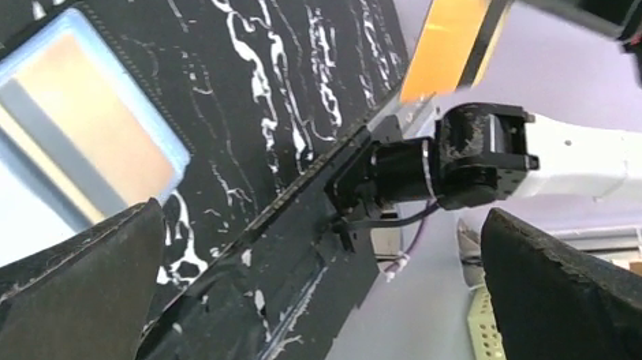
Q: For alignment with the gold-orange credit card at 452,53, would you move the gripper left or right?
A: right
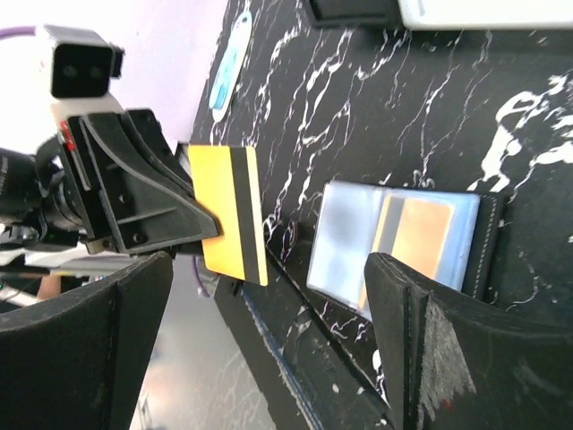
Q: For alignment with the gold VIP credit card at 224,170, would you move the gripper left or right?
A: left
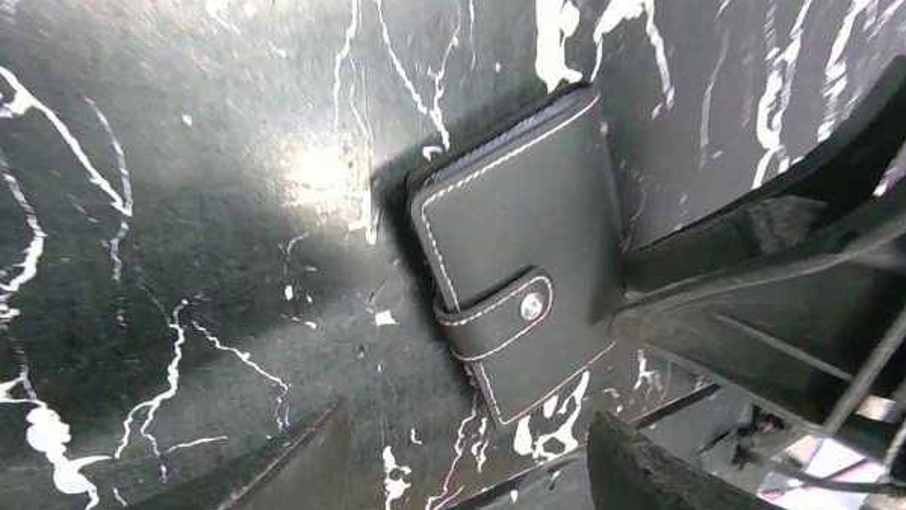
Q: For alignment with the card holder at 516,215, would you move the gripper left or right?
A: right
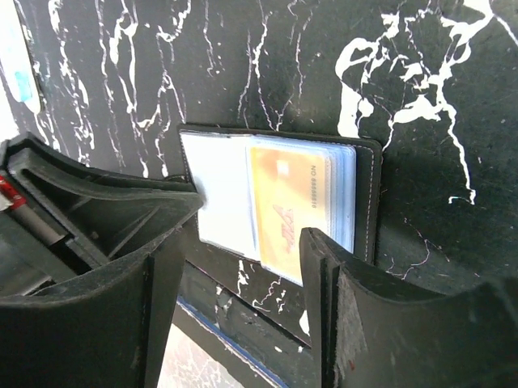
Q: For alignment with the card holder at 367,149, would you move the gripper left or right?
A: right
